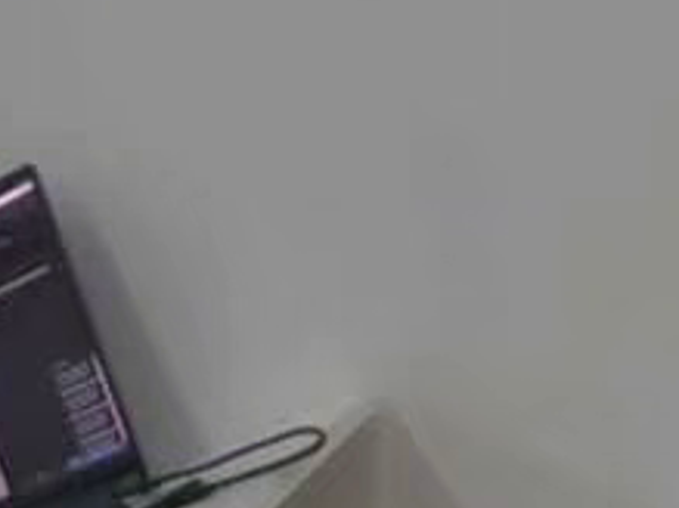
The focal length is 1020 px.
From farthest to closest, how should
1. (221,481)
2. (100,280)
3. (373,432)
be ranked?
(100,280)
(373,432)
(221,481)

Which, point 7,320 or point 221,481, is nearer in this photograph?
point 221,481

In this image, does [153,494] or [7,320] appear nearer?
[153,494]

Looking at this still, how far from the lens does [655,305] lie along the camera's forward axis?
691 mm

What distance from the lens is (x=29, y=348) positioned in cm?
86.2

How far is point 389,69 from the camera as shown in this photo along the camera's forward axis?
74.5 cm

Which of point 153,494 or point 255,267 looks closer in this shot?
point 153,494

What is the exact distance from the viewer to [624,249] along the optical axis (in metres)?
0.695

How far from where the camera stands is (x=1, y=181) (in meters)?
0.868

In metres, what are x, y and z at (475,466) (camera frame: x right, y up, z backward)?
(0.104, -0.161, -0.760)

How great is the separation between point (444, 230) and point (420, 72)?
4.39 inches

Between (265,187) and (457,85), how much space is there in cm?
16.8

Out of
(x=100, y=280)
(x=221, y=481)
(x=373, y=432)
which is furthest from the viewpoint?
(x=100, y=280)

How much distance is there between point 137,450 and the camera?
0.825 m

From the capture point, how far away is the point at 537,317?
726 millimetres

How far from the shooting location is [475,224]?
73.5 centimetres

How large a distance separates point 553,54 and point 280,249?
9.89 inches

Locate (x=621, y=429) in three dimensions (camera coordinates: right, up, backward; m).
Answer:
(0.204, -0.126, -0.711)

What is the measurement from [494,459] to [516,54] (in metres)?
0.294

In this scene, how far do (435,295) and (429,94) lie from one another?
144 millimetres

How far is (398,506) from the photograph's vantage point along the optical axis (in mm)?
789

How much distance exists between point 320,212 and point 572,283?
0.641ft

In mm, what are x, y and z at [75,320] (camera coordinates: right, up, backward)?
(-202, -55, -844)
